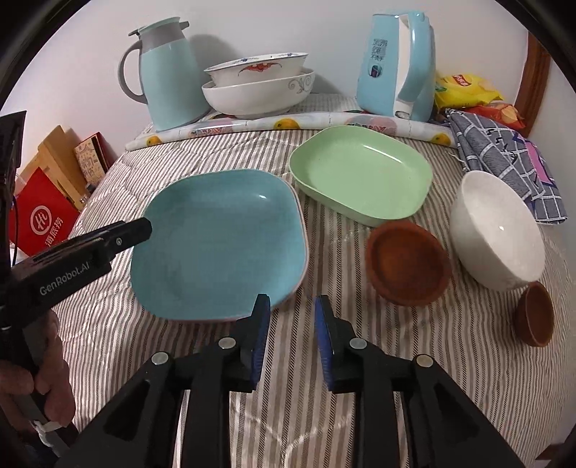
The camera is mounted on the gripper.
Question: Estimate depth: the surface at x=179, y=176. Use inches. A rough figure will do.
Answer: 11 inches.

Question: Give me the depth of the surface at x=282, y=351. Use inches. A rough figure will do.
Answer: 6 inches.

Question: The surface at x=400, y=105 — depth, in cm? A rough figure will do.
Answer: 27 centimeters.

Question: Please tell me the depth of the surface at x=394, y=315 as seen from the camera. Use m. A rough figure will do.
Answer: 0.16 meters.

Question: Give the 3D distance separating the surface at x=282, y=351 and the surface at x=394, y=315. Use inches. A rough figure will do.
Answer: 4 inches.

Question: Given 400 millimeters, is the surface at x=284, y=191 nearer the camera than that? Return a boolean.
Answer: True

